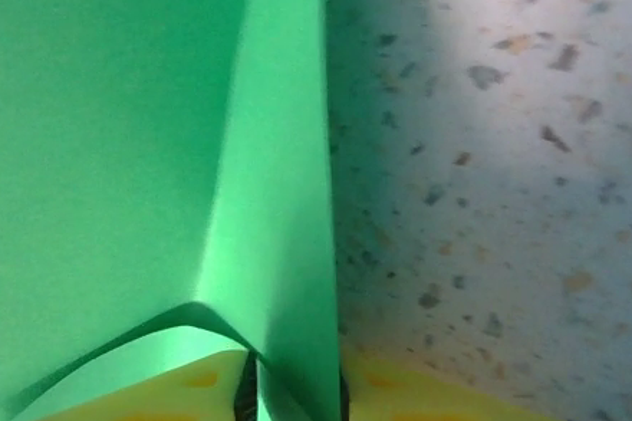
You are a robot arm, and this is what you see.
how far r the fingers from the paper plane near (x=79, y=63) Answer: 60 millimetres
